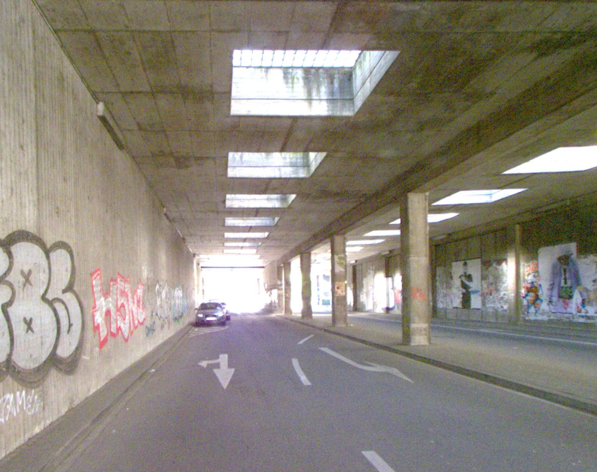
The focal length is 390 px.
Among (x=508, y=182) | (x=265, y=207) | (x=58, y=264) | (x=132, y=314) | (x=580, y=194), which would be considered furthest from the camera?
(x=580, y=194)

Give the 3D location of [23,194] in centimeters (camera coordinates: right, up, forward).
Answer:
(-298, 48, 392)

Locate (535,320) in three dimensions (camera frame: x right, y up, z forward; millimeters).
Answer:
(9866, -3765, 18748)

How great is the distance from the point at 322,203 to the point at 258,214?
272cm

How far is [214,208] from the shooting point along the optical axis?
47.6 ft

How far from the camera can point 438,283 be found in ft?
86.8

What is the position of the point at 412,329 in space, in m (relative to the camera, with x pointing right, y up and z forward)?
(2.92, -2.51, 10.99)

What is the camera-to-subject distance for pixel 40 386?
3.78 m

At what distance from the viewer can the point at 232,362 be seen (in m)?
9.72

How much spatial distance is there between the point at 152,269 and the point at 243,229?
7.89m

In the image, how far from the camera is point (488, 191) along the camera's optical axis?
14.4m

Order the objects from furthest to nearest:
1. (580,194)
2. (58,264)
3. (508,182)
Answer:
(580,194) > (508,182) > (58,264)

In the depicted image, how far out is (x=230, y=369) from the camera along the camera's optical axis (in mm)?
8807

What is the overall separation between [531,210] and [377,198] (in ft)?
28.6

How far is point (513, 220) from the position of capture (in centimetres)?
2020

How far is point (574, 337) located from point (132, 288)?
49.0 ft

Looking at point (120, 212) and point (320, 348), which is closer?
point (120, 212)

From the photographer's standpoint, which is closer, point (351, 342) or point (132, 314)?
point (132, 314)

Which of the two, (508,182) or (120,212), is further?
(508,182)

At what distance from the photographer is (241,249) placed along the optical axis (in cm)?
2709

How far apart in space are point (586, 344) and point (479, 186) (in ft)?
19.5

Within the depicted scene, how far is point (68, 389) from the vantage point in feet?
15.1

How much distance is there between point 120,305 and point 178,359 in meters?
3.40
